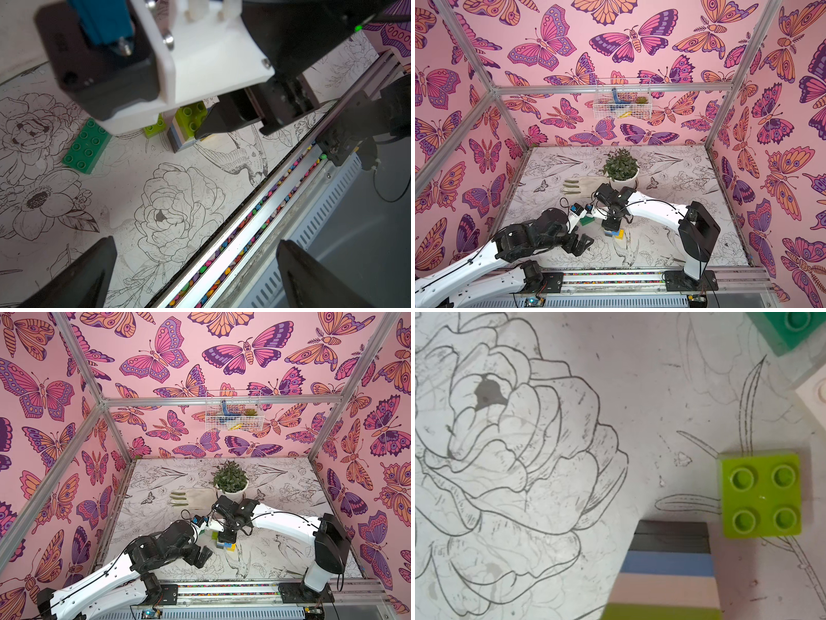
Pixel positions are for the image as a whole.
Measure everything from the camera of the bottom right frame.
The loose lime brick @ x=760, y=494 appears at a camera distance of 6 inches.
